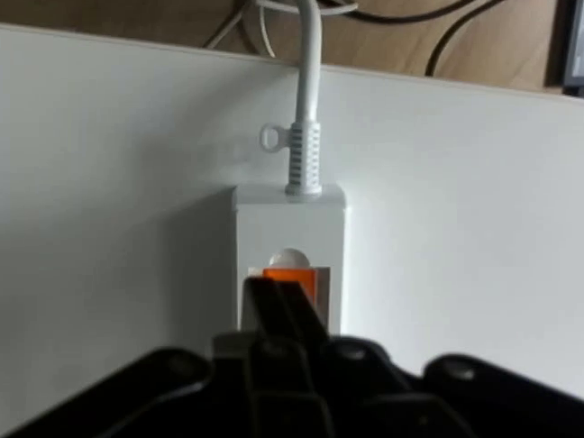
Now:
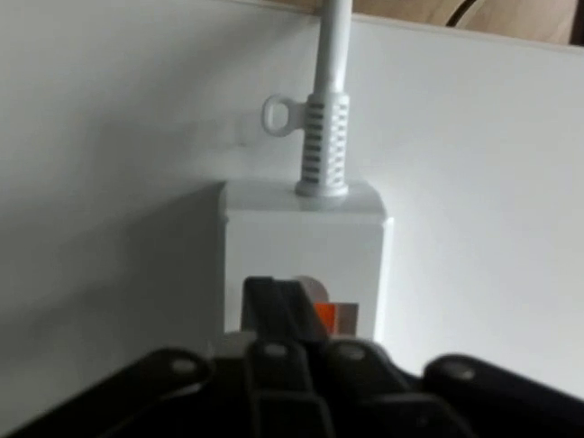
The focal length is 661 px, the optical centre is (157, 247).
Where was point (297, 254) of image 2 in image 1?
[285, 233]
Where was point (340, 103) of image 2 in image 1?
[313, 128]
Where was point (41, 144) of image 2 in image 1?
[99, 162]
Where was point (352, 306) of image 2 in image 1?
[326, 269]
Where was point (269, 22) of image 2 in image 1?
[260, 72]
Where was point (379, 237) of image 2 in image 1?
[343, 220]
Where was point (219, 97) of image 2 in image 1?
[228, 126]
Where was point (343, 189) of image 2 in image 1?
[318, 188]
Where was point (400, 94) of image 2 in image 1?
[357, 120]
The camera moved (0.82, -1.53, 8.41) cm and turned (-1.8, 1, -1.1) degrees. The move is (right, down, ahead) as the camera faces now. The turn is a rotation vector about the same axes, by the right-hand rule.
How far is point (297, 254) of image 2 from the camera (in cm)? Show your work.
In image 1: (285, 233)
Lens distortion: small
Without the rotation = (285, 233) rotated by (1.8, -1, 1.1) degrees = (274, 215)
Disparity in y = 215 − 254 = -39 px
Pixels from centre = 215 − 247 = -32 px
Depth = (focal length × move down − pixels from centre × move ahead) ÷ disparity = (661 × (-1.53) − (-32) × 8.41) ÷ (-39) = (-1011.33 − (-269.12)) ÷ (-39) = -742.21 ÷ (-39) = 19.0 cm
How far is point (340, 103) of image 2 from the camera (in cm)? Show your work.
In image 1: (313, 128)
Lens distortion: small
Without the rotation = (313, 128) rotated by (1.8, -1, 1.1) degrees = (304, 110)
Disparity in x = 304 − 340 = -36 px
Pixels from centre = 304 − 157 = 147 px
Depth = (focal length × move right − pixels from centre × move ahead) ÷ disparity = (661 × 0.82 − 147 × 8.41) ÷ (-36) = (542.02 − 1236.27) ÷ (-36) = -694.25 ÷ (-36) = 19.3 cm
